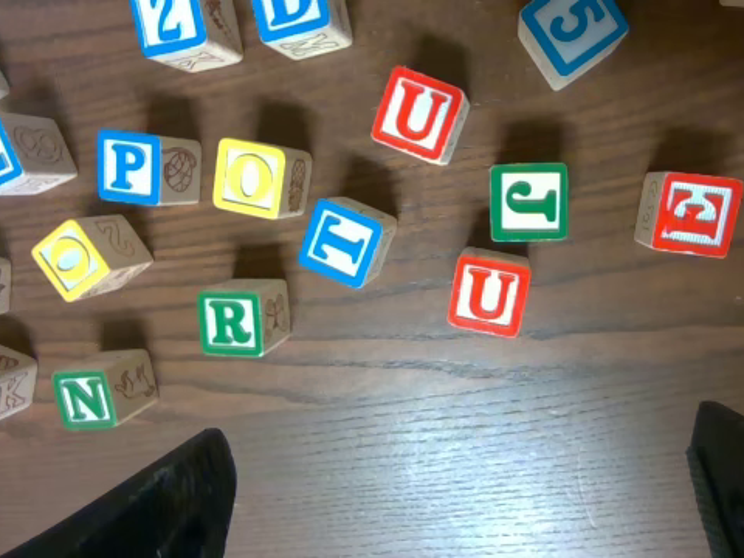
If the wrist camera rolled 180 degrees about its lens axis, on which side of the light-wood cube at column 104, row 386 would the red-framed cube at column 690, row 202 appear, left or right?
Options: left | right
left

One person says the red-framed cube at column 690, row 202 is left of the green-lettered cube at column 529, row 216 in the camera view; another says right. Which word did the mistaken person use: left or right?
Options: left | right
left

If the image gets a direction arrow showing which way the light-wood cube at column 104, row 386 must move to reach the gripper, does it point right or left?
Options: right | left
right

